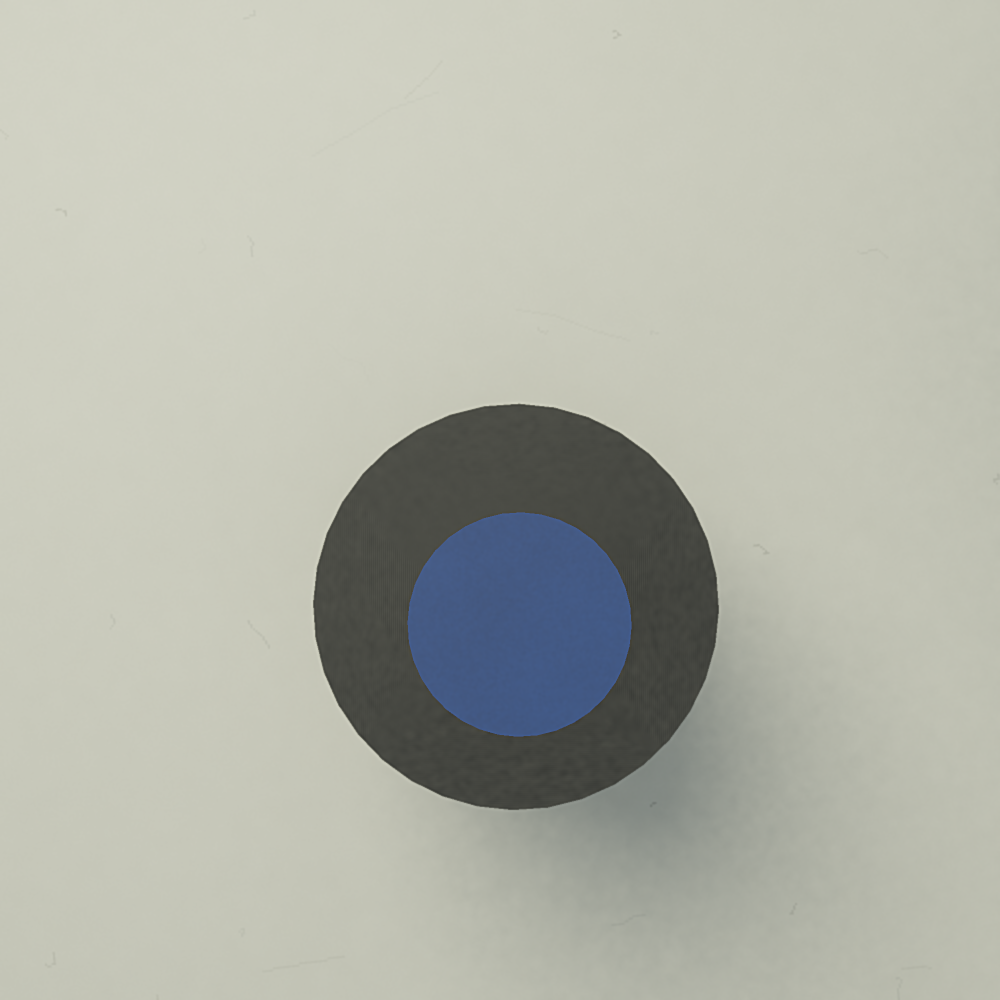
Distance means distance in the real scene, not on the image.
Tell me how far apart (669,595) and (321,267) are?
0.174 meters

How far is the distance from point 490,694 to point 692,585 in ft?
0.189

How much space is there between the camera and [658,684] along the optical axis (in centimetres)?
27.5

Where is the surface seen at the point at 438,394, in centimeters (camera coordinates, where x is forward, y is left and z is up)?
(41.6, 1.5, 2.5)

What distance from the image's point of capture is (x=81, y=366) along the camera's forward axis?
41.6 centimetres

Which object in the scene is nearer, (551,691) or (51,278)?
(551,691)

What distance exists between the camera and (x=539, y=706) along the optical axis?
0.235 meters

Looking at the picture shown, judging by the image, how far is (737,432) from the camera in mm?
416

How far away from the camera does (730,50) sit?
41.7 centimetres

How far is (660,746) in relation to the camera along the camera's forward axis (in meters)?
0.289

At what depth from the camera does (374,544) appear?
274mm

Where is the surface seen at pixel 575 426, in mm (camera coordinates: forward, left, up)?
(286, -12, 12)

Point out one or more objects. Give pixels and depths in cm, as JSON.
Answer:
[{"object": "bottle", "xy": [516, 606], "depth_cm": 23.5}]

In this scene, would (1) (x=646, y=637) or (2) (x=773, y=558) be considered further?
(2) (x=773, y=558)

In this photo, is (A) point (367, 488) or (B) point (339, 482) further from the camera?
(B) point (339, 482)

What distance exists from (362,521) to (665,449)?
0.149 m

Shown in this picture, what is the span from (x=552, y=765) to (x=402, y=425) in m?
0.157

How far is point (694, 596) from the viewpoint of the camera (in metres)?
0.281
